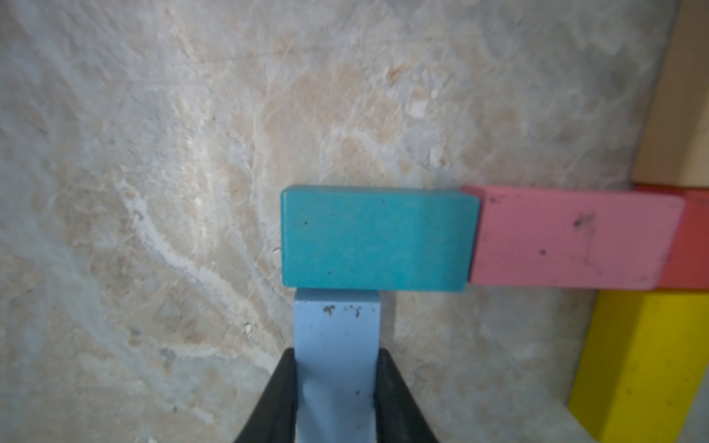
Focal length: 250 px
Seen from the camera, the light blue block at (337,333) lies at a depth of 8.2 centimeters.
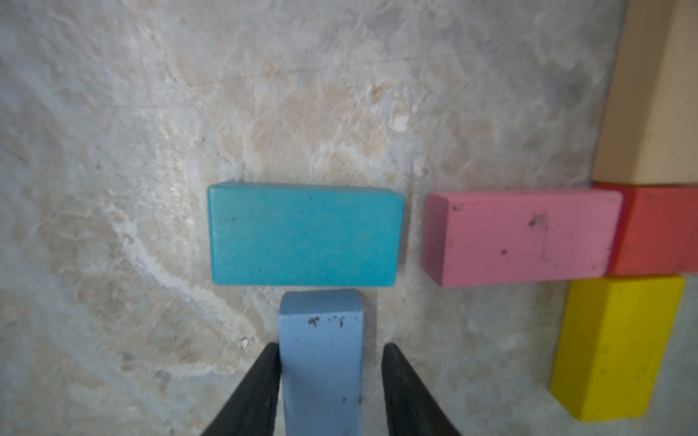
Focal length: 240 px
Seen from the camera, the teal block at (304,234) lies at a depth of 7.7 centimeters.
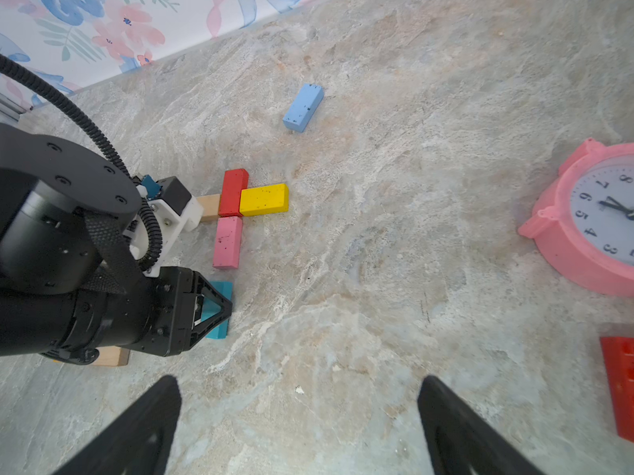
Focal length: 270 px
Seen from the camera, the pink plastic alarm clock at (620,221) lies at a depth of 22.3 centimeters.
